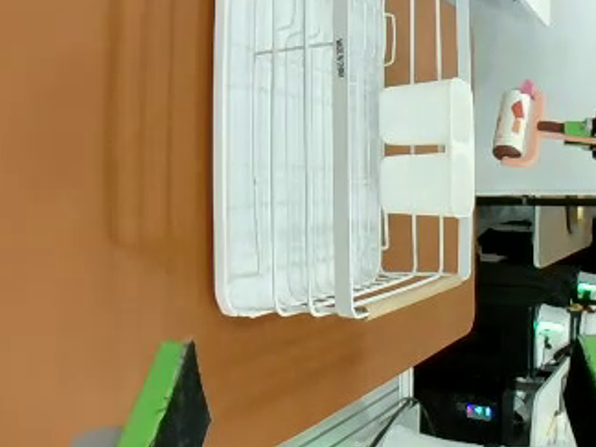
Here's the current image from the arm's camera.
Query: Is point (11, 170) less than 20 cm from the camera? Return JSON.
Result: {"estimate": false}
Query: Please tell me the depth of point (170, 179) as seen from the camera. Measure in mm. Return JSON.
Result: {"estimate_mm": 521}
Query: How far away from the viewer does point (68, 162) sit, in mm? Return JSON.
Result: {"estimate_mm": 438}
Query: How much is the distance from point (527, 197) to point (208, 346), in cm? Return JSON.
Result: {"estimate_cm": 168.6}
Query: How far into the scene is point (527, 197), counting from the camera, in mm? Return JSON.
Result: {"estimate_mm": 2033}
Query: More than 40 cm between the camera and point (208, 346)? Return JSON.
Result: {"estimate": true}
